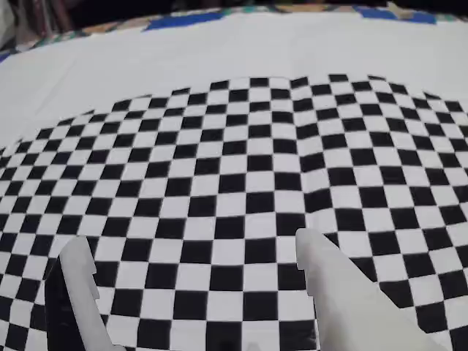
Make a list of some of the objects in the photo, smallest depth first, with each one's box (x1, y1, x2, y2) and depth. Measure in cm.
black white checkered sheet: [0, 75, 468, 351], 27.8 cm
blue tape: [353, 7, 437, 24], 54.4 cm
blue tape: [145, 12, 223, 31], 54.9 cm

